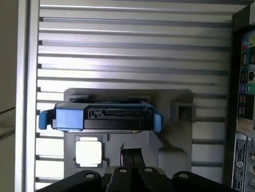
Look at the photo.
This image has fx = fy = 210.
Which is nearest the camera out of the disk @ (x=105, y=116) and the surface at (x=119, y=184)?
surface at (x=119, y=184)
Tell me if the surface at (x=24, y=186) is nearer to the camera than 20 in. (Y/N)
Y.
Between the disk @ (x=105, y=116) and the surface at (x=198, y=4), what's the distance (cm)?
27.8
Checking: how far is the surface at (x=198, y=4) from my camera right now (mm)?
359
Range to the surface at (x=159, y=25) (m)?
0.356
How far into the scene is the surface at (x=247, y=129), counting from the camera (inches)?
12.7
